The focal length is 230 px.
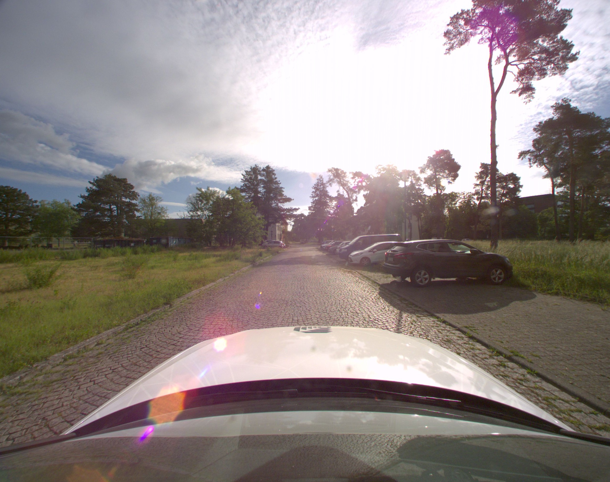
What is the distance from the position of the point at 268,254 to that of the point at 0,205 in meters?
89.6

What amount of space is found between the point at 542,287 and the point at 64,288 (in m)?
15.1

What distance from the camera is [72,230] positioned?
51.9m

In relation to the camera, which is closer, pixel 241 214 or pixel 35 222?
pixel 241 214

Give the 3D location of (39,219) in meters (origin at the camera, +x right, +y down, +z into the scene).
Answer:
(-72.77, -5.42, 61.56)

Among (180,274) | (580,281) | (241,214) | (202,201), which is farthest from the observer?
(241,214)

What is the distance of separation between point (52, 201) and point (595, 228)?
158 meters

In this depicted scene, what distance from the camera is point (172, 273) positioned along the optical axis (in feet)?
34.7

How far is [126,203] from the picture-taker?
195ft

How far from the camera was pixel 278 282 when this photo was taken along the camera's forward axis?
8.18m

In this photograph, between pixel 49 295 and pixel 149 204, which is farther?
pixel 149 204

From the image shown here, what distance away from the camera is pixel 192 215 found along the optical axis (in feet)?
115

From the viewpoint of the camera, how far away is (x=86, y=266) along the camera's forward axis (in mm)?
13539

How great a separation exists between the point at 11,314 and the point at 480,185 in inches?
3188

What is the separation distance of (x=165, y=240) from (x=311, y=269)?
87.4 feet

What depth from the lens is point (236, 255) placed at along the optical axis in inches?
645

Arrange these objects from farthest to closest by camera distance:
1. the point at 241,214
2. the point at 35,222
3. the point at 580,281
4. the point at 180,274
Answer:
the point at 35,222 > the point at 241,214 > the point at 180,274 > the point at 580,281

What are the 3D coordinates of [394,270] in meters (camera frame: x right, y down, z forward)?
(3.02, 1.07, 8.05)

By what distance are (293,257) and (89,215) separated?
61.2m

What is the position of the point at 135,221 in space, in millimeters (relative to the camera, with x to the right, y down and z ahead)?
(-42668, -4401, 56164)

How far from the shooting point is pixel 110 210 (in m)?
58.1

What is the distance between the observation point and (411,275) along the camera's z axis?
7649 mm

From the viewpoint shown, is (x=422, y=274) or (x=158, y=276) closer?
(x=422, y=274)
